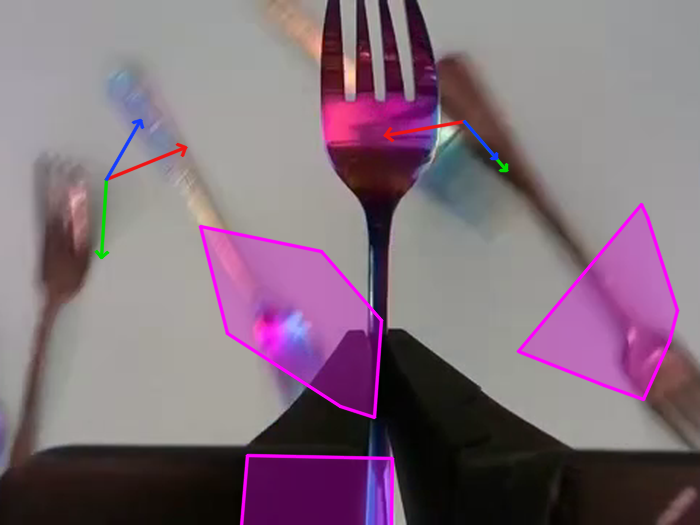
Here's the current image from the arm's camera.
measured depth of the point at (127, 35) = 20 centimeters
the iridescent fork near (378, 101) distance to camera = 9 centimeters
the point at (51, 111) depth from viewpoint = 21 centimeters
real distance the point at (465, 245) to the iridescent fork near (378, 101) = 12 centimeters
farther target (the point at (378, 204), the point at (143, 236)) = The point at (143, 236)
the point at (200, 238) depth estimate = 21 centimeters
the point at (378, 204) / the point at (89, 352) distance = 19 centimeters
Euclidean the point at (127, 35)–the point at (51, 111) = 5 centimeters
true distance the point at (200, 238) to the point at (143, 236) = 3 centimeters
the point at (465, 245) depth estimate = 20 centimeters
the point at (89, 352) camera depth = 22 centimeters
